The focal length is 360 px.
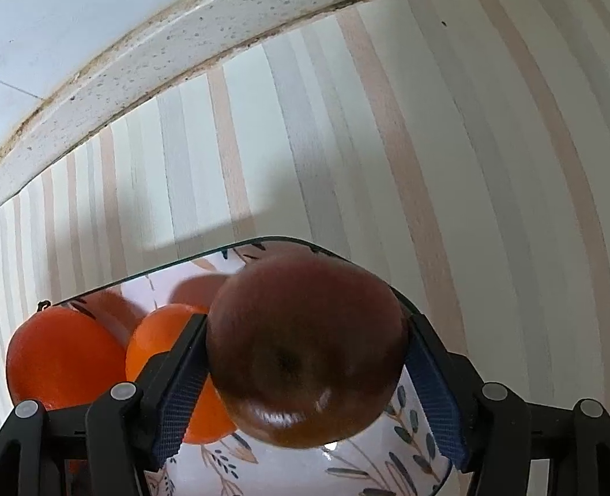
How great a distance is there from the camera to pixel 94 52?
0.545ft

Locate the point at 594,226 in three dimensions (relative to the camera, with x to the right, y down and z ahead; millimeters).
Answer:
(137, -8, 127)

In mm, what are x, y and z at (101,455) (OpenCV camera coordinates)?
(-39, 41, 52)

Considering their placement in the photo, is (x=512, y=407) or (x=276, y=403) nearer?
(x=512, y=407)

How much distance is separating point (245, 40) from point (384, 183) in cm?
12.1

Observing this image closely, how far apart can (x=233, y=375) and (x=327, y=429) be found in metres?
0.030

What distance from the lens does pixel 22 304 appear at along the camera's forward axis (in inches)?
9.80

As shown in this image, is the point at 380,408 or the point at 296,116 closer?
the point at 380,408

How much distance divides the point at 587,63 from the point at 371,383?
19.3 cm

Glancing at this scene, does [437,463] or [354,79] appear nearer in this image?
[437,463]

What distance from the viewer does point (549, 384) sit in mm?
130

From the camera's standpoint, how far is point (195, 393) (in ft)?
0.310

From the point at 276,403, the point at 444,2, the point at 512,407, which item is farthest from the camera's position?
the point at 444,2

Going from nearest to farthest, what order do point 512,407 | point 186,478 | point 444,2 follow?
point 512,407, point 444,2, point 186,478

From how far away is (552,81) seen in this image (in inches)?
5.30

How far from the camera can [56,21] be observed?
0.422ft

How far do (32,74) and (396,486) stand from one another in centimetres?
30.7

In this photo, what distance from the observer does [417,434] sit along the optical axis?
132mm

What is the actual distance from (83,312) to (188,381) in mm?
134

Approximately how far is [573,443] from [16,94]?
1.033 feet

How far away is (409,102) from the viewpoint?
15.8 centimetres

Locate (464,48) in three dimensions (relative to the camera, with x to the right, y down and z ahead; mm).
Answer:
(83, -101, 149)

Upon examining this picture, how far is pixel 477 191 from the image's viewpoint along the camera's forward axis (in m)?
0.147
